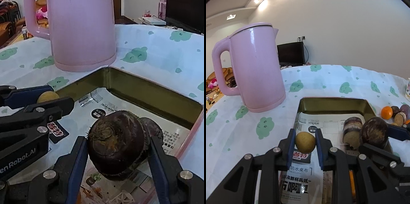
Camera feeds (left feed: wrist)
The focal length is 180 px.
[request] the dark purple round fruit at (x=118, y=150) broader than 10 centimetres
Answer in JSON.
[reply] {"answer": false}
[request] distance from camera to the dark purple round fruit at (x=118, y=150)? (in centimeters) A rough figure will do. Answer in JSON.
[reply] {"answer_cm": 10}
